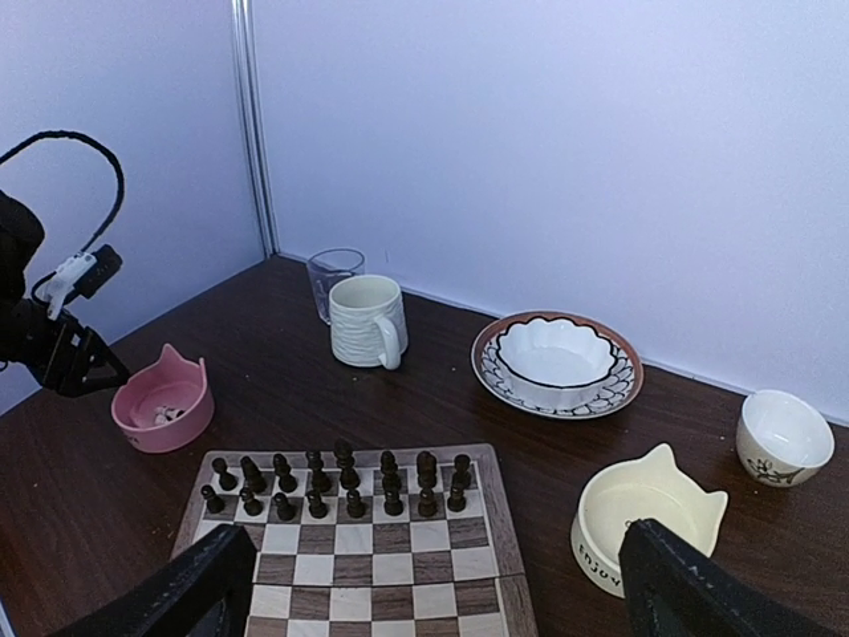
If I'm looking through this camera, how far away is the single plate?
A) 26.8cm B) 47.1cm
B) 47.1cm
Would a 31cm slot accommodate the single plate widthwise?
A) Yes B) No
A) Yes
